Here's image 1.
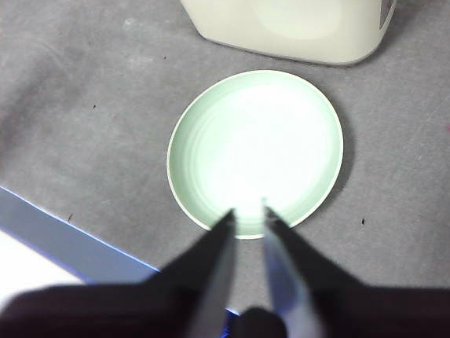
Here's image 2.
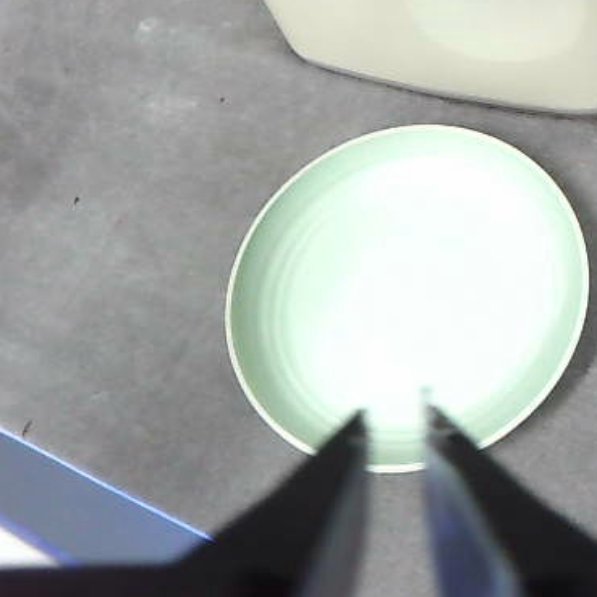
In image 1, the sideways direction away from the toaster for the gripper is left.
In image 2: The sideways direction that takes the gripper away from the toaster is left.
